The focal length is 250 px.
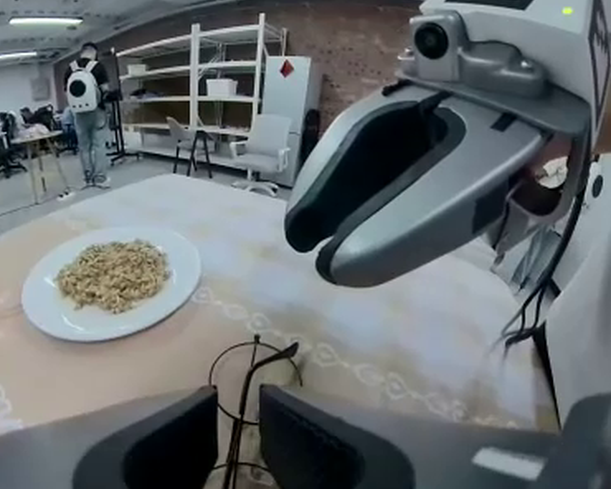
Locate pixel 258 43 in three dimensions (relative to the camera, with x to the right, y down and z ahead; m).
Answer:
(-0.398, -2.319, 2.427)

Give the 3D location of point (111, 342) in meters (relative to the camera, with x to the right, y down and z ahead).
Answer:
(-0.121, 0.064, 0.118)

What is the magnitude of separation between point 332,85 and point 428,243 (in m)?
3.545

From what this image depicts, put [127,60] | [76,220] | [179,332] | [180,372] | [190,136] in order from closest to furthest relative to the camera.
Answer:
[180,372] → [179,332] → [76,220] → [190,136] → [127,60]

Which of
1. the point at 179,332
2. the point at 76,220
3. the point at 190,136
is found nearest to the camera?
the point at 179,332

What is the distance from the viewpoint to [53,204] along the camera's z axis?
1.724m

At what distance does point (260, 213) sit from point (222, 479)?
29.7 cm

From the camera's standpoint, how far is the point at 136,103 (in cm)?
342.7

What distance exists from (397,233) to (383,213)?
0.40 inches

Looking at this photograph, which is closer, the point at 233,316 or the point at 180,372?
the point at 180,372

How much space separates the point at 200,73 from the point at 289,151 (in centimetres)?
172.6

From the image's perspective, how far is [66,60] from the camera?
293.2cm

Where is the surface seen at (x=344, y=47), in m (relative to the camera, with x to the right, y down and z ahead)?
(0.607, -2.429, 2.751)

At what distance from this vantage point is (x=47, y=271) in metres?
0.134

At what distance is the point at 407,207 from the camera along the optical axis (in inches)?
3.48

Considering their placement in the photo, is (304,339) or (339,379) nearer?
(339,379)

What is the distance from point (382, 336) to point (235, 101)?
3.580m

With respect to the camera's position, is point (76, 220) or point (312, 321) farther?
point (76, 220)

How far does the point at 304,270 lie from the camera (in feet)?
0.786

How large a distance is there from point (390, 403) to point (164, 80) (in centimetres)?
478.5

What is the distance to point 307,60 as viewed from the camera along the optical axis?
8.029 ft

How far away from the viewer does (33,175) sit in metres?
1.734

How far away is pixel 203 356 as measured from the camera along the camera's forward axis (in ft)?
0.442
